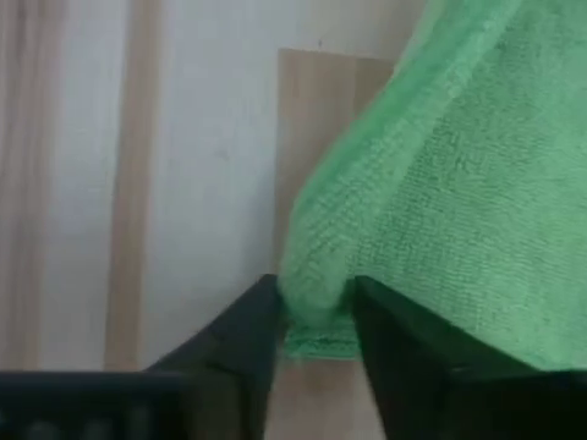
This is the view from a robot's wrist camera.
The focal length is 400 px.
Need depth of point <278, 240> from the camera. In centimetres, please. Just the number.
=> 10.9
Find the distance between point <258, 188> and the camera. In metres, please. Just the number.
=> 0.108
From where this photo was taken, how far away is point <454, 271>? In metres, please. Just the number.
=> 0.112
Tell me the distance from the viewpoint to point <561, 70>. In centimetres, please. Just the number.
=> 12.5
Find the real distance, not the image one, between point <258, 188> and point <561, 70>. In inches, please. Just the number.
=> 4.0
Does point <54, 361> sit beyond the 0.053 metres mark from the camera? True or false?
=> True.
